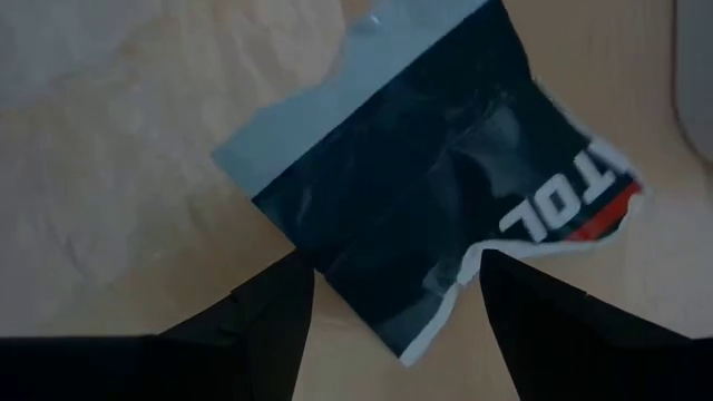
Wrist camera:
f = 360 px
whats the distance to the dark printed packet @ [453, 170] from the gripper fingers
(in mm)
43 mm.

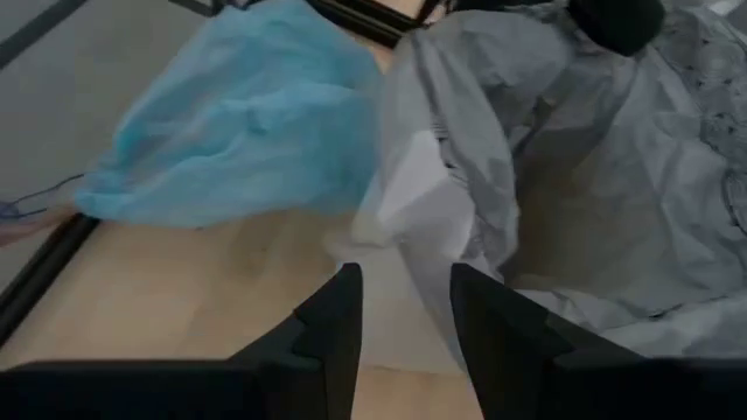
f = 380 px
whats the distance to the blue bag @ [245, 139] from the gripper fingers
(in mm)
235 mm.

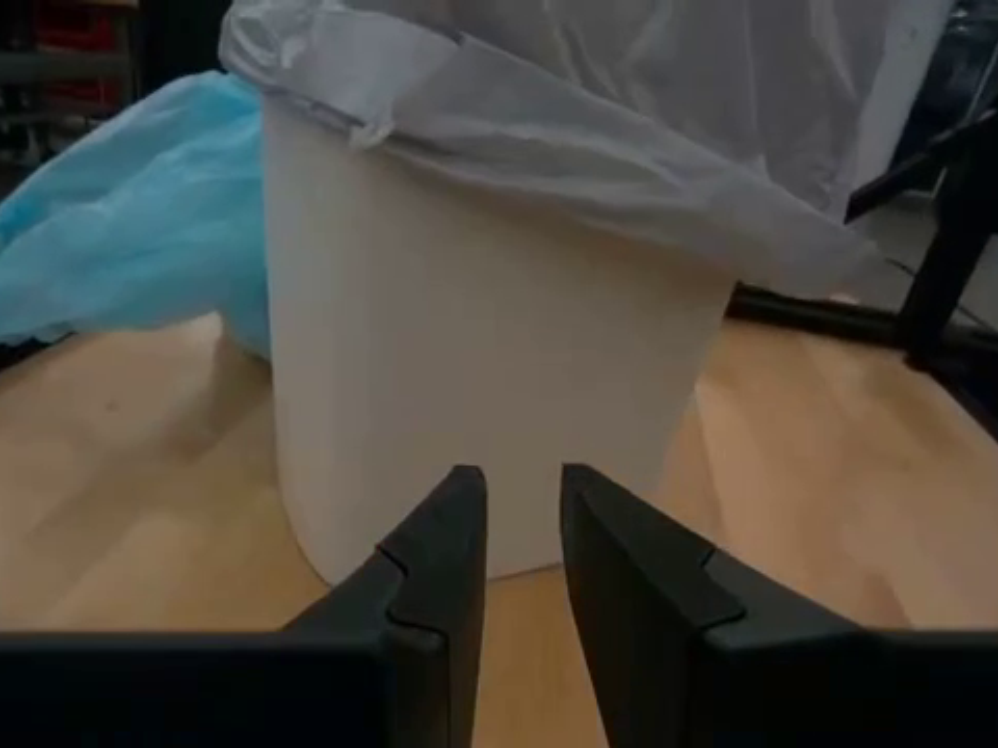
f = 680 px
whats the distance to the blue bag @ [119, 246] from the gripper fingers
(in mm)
320 mm.

